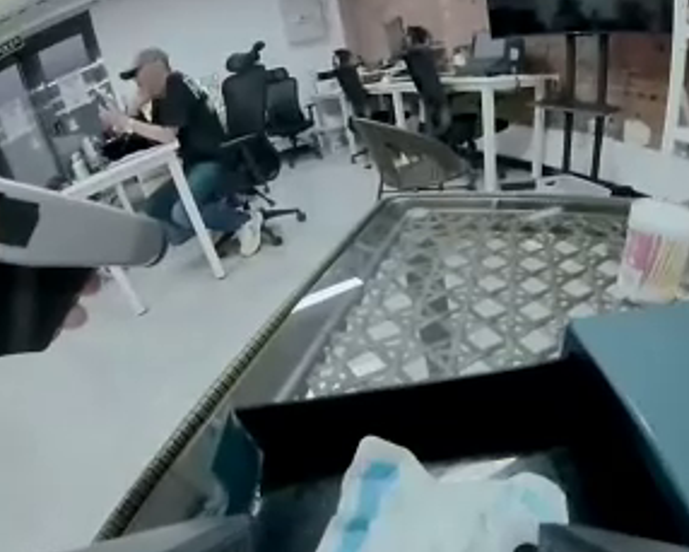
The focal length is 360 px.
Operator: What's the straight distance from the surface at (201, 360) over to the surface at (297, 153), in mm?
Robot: 3901
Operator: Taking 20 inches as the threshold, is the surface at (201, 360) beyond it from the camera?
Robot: yes
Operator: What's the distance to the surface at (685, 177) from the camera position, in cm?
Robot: 150.1
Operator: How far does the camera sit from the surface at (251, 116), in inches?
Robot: 83.6
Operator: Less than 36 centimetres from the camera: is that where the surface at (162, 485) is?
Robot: yes
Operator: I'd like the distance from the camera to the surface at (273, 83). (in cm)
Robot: 419.0
